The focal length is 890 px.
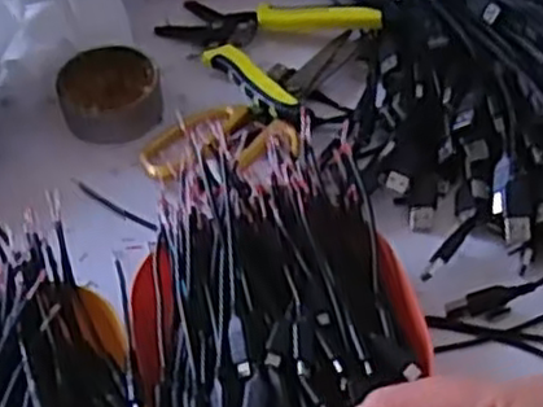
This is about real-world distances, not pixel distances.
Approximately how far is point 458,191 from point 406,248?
46 millimetres

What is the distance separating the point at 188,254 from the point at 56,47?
0.19 m

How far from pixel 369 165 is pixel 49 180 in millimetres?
192

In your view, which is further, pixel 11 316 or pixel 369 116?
pixel 369 116

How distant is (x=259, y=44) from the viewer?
0.61 metres

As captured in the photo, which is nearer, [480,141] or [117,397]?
[117,397]

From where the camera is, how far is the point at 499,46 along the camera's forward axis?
55.5 centimetres

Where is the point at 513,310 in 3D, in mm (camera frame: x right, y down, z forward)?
(127, 56, 467)

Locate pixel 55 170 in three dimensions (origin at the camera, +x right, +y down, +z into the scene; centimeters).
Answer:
(-13.2, -2.0, 54.6)

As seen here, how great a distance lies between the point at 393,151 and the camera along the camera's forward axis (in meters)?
0.52

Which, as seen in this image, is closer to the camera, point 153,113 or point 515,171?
point 515,171

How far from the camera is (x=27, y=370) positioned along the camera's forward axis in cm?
39.1

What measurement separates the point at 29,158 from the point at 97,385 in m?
0.20

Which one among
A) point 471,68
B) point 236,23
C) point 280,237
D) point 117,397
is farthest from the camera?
point 236,23

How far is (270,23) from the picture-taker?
2.009ft

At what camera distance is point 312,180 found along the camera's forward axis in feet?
1.54

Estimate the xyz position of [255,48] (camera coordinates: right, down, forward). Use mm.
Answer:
(-11, -105, 609)

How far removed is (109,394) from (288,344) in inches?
3.33

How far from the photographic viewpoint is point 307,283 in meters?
0.43

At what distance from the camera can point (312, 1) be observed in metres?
0.63

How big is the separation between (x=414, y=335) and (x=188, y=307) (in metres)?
0.11

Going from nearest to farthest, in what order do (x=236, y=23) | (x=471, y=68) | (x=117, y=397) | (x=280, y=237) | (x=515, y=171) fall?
(x=117, y=397)
(x=280, y=237)
(x=515, y=171)
(x=471, y=68)
(x=236, y=23)

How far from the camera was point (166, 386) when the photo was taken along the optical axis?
406mm
